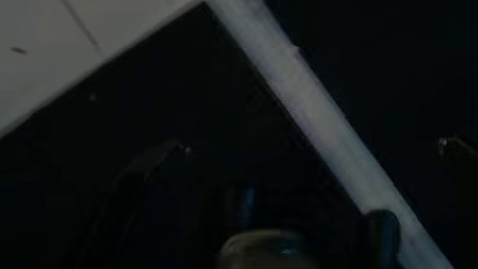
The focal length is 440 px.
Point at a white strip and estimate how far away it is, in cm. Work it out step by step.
Position in the image: (313, 110)
Endpoints: (312, 146), (347, 120)
Apparent size = sqrt((347 - 312)**2 + (146 - 120)**2) = 44 px
Real size ~ 6.7 cm
Distance from the camera = focal length * real size / apparent size = 440 * 6.7 / 44 = 67.0 cm
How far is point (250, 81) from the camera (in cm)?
65.0
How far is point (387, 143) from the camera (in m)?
0.694
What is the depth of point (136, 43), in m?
0.635
